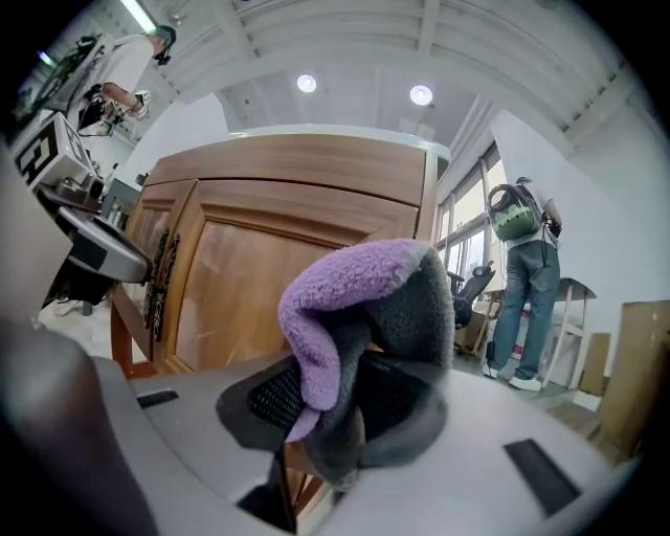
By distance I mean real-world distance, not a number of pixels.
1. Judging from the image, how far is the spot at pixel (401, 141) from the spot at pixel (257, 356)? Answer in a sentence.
The distance of the spot at pixel (401, 141) from the spot at pixel (257, 356) is about 10 inches.
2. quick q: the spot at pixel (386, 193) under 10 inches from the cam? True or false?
True.
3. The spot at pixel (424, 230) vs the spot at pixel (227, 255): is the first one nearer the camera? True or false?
True.
